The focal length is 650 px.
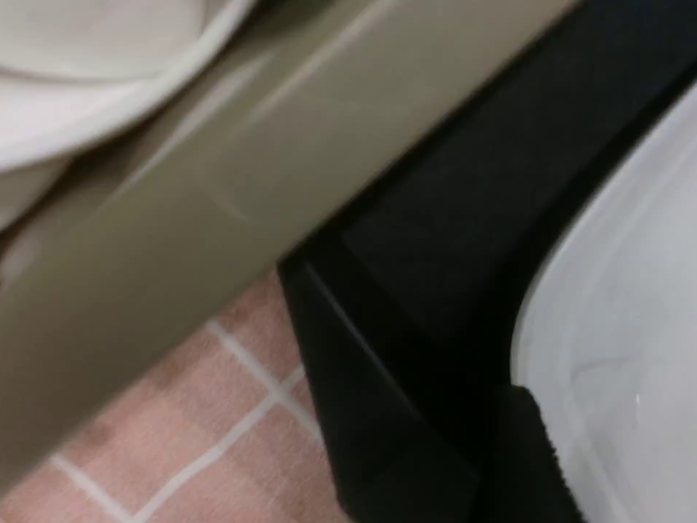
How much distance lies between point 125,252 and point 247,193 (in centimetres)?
1.3

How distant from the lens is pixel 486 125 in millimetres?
143

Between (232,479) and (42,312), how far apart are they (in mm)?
98

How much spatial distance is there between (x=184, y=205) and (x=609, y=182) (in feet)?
0.359

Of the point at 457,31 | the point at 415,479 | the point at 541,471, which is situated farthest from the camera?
the point at 415,479

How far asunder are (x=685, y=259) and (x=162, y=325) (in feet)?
0.429

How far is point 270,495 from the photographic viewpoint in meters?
0.153

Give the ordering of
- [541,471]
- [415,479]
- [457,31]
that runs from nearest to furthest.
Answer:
[457,31] → [541,471] → [415,479]

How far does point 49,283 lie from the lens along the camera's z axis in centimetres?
6.4

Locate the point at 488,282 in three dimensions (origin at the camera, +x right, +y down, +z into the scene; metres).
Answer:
(0.032, 0.005, 0.148)

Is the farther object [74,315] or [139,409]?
[139,409]

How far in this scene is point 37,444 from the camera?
0.222 feet

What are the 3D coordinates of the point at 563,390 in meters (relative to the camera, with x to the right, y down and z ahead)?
(0.050, 0.030, 0.150)

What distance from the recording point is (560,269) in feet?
0.470

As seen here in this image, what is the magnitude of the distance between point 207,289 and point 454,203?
8.9 cm

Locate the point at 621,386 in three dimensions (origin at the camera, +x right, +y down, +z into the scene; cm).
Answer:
(6.5, 3.0, 15.2)

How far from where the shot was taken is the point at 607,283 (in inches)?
5.86

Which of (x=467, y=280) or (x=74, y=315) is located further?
(x=467, y=280)

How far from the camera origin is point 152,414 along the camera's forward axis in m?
0.148

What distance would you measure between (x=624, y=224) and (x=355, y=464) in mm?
81

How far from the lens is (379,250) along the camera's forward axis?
5.66 inches

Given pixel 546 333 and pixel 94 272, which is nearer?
pixel 94 272

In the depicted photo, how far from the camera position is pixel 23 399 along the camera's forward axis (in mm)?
67
